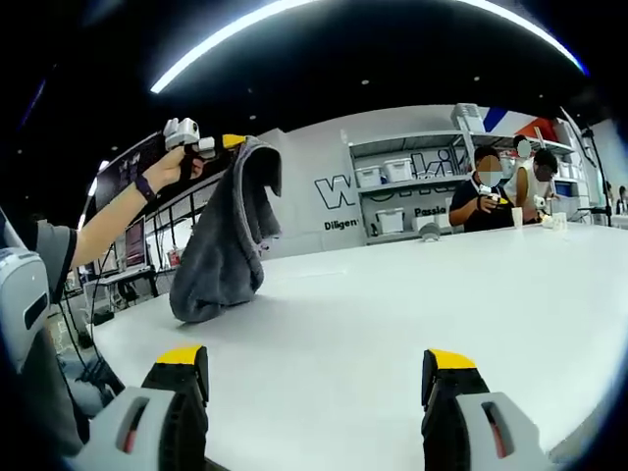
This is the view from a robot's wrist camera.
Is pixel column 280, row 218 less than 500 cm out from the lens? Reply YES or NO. YES
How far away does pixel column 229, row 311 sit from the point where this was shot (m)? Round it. Looks like 0.43 m.
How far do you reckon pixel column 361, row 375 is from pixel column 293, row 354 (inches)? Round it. Looks like 4 in.
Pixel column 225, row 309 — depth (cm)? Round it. 44 cm or so.
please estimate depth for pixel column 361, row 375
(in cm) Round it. 17 cm, roughly.
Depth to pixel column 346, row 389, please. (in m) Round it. Approximately 0.15 m.
